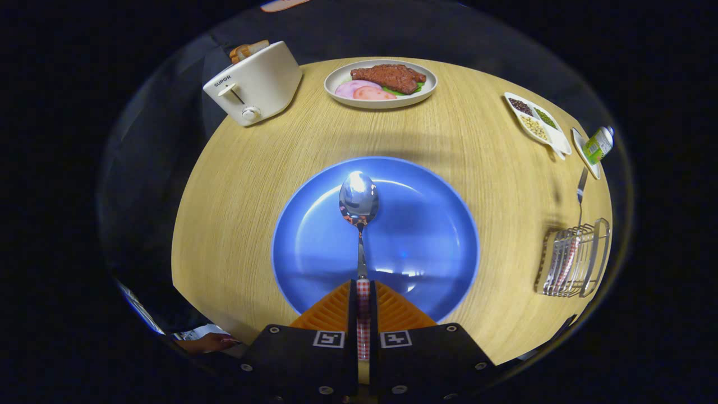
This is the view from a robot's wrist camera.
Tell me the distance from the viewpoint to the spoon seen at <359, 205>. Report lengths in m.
Approximately 0.176 m.
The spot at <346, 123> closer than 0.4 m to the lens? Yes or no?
Yes.
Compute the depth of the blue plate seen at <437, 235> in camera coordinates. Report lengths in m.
Around 0.172 m.
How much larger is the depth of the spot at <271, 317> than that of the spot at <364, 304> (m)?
About 0.060 m further away.
